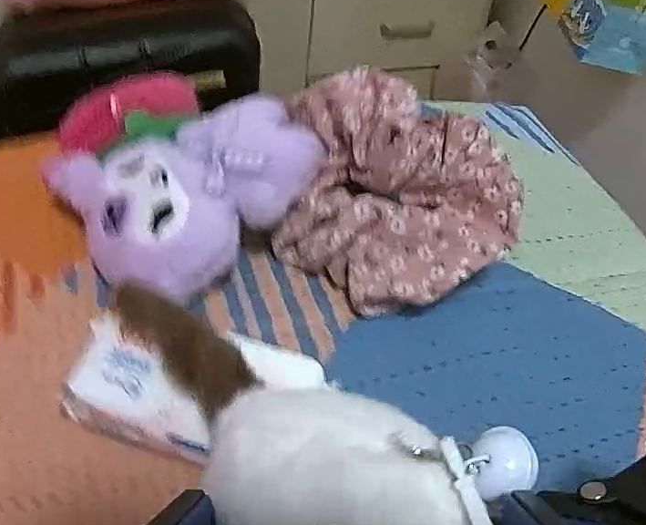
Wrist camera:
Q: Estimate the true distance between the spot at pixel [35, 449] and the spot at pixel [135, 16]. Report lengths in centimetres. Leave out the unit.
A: 67.9
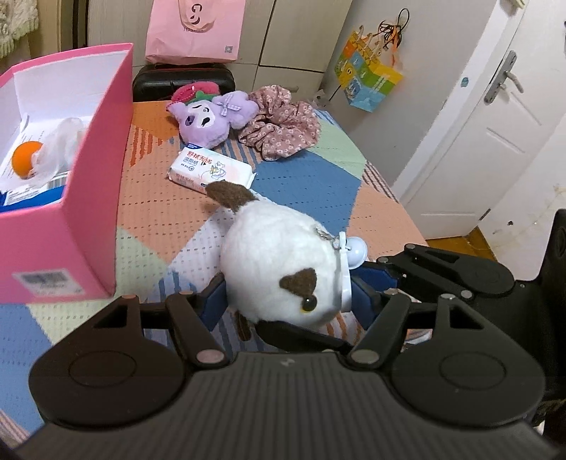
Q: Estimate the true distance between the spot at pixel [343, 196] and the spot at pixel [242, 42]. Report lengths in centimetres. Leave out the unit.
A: 87.9
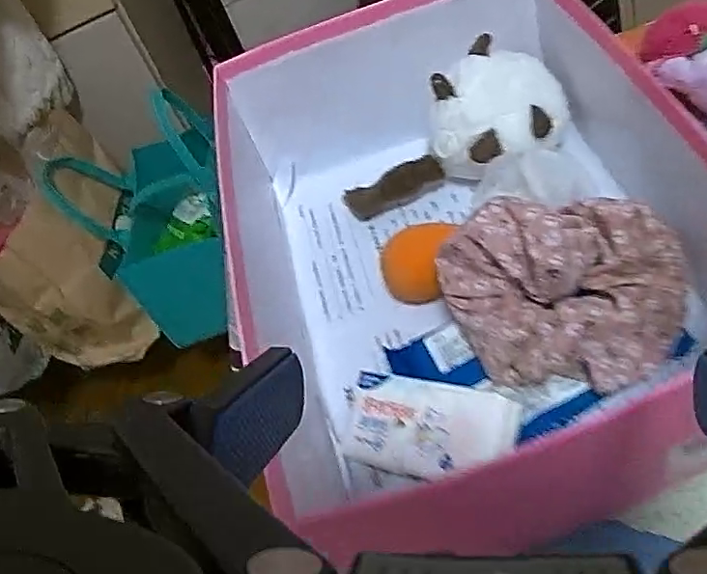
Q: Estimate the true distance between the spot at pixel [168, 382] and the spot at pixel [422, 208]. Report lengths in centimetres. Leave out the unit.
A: 94.9
